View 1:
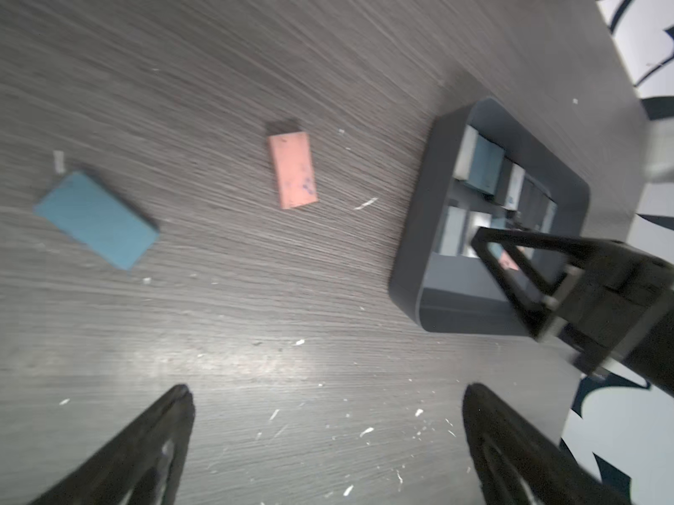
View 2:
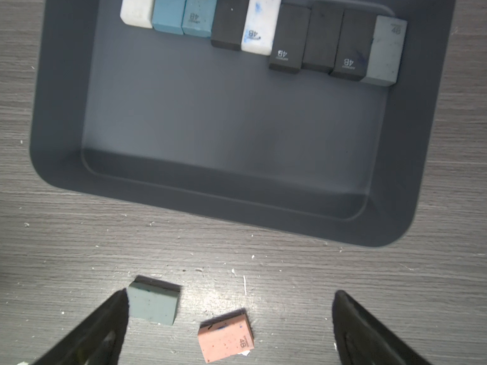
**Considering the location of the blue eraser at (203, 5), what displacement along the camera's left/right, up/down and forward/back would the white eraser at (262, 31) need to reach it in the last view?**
Left 4.6 cm / up 2.0 cm / forward 0.1 cm.

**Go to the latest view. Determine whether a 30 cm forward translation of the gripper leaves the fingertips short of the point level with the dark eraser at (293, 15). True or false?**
False.

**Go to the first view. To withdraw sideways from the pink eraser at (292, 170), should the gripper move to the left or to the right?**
Right.

